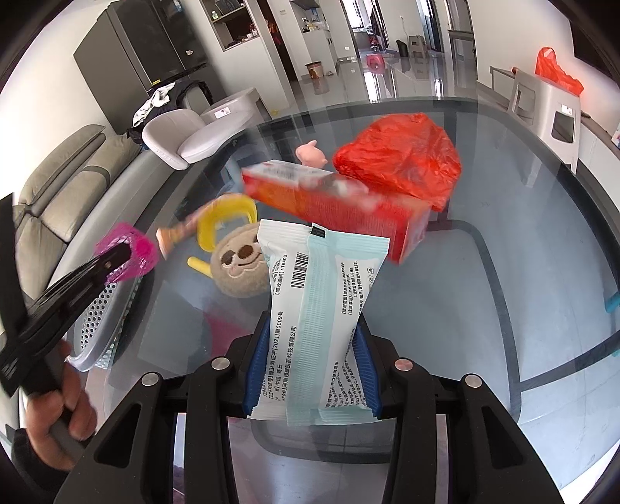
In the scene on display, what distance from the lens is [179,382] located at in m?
0.070

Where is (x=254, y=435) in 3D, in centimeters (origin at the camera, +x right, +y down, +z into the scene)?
(-4.4, 13.2, 14.5)

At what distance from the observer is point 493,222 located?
19.5 cm

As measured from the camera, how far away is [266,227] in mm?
129

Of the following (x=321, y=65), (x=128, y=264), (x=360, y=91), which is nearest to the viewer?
(x=128, y=264)

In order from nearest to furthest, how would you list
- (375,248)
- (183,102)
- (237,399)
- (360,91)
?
1. (237,399)
2. (375,248)
3. (183,102)
4. (360,91)

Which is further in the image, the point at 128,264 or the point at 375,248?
the point at 128,264

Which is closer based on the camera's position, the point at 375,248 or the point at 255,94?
the point at 375,248

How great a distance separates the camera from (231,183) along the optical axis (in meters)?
0.382

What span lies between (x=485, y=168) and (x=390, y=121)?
19.2cm

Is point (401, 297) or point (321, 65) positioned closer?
point (401, 297)

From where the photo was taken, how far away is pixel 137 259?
16.8cm

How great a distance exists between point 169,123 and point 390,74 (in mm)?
3293

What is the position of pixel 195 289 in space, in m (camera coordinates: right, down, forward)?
(-0.134, 0.029, 0.251)

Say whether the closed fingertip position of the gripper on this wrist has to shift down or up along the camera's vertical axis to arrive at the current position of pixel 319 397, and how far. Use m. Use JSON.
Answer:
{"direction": "down", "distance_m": 0.027}

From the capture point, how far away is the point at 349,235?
0.128 meters

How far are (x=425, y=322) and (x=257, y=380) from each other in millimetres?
137

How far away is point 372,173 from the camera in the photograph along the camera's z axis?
0.188 m

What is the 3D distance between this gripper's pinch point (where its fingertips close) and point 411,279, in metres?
0.105

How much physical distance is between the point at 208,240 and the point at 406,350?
0.240 meters

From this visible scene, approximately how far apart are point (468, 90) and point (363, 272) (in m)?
3.180

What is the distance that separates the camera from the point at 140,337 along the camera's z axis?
9.25 inches

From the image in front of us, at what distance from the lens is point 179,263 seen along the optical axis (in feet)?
0.952

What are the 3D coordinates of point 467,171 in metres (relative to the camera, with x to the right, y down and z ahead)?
(0.209, -0.124, 0.251)

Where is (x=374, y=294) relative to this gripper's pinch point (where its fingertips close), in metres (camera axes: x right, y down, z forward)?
(0.051, -0.012, 0.061)

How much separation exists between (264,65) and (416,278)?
7.796ft

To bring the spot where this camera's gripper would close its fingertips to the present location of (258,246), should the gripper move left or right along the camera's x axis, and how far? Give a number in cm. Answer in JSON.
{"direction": "left", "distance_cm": 4.3}
